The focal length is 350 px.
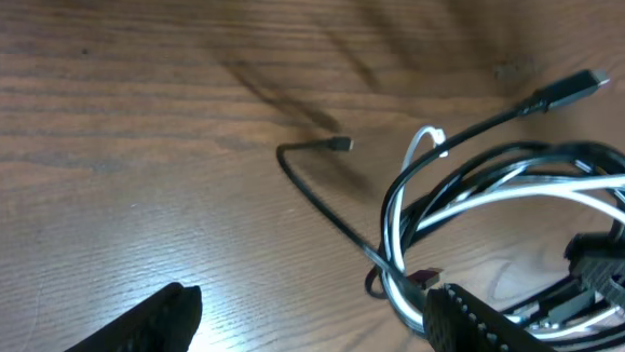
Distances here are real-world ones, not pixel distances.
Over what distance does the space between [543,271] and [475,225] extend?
0.156m

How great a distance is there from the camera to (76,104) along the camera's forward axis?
0.214 metres

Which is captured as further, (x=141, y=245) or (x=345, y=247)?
(x=345, y=247)

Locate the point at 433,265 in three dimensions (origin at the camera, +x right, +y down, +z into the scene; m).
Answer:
(0.125, 0.092, 0.361)

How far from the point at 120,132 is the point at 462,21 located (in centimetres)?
33.3

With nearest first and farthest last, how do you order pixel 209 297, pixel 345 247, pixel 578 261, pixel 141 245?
pixel 578 261 → pixel 141 245 → pixel 209 297 → pixel 345 247

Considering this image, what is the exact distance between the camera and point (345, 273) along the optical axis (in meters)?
0.312

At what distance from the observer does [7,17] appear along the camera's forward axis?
0.646 feet

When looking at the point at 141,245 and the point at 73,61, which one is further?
the point at 141,245

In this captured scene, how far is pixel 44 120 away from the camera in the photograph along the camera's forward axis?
8.16 inches

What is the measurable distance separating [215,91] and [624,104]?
605mm

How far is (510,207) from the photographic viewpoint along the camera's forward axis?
1.353ft

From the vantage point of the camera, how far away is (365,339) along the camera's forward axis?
0.326 m

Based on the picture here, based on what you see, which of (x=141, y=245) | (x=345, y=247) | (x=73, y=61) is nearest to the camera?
(x=73, y=61)

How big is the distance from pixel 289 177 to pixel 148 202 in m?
0.104

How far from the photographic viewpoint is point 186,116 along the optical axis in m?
0.243

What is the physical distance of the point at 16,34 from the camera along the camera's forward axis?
0.653 feet

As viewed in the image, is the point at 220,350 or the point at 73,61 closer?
the point at 73,61

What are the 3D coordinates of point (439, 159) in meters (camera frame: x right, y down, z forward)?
(0.129, -0.017, 0.355)

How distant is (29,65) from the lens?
202 millimetres

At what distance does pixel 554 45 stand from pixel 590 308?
1.238 ft

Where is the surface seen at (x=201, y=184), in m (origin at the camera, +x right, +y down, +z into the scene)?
(-0.079, 0.006, 0.251)

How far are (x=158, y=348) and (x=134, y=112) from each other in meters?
0.188
